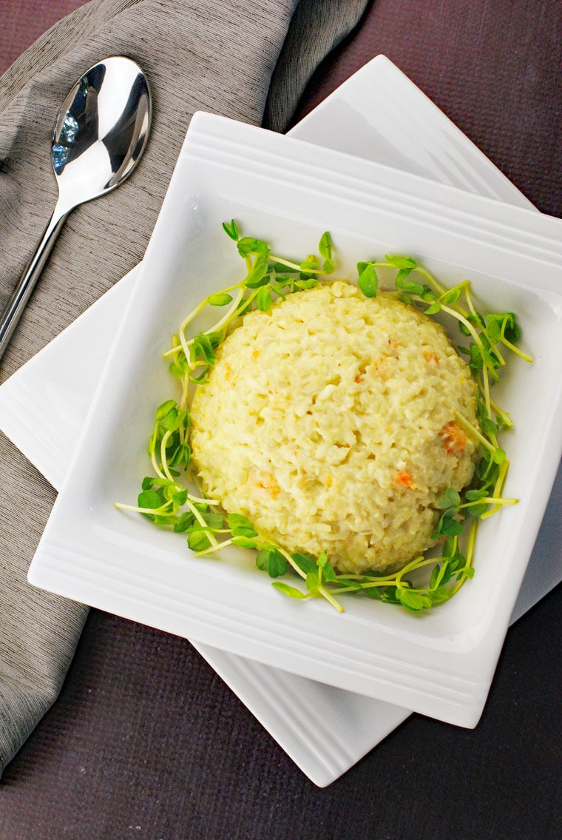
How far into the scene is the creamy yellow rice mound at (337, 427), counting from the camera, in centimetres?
47.5 centimetres
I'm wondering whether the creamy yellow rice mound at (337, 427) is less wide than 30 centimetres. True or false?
true
